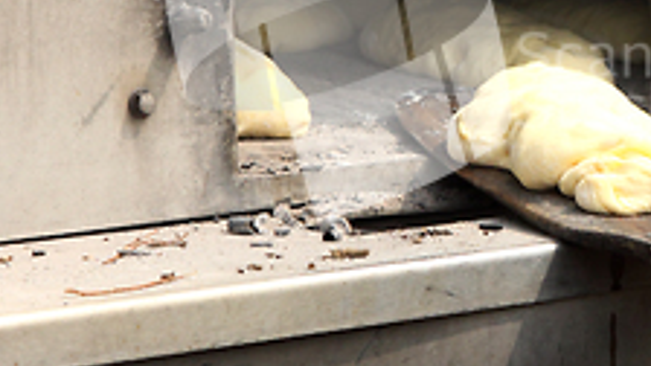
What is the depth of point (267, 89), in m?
2.31
